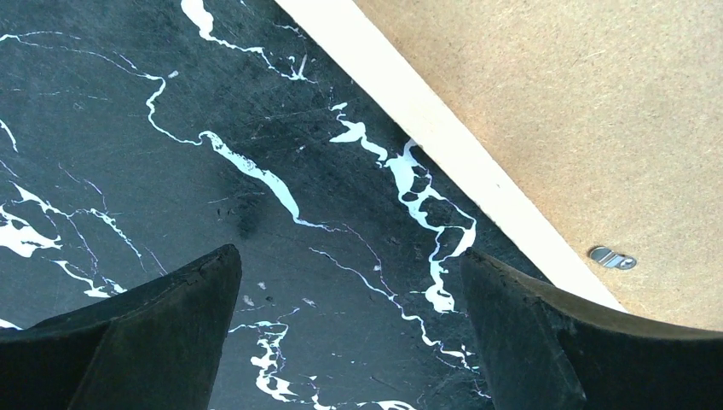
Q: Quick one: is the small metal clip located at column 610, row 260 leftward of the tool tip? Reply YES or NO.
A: NO
